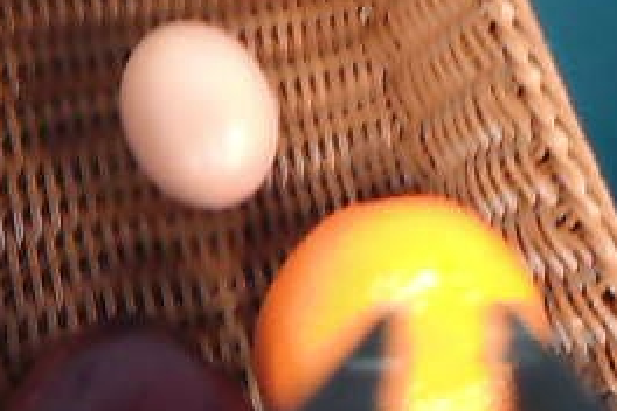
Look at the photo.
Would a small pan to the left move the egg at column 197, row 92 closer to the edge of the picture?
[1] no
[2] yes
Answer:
1
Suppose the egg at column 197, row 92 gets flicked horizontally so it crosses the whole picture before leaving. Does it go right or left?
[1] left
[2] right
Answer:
2
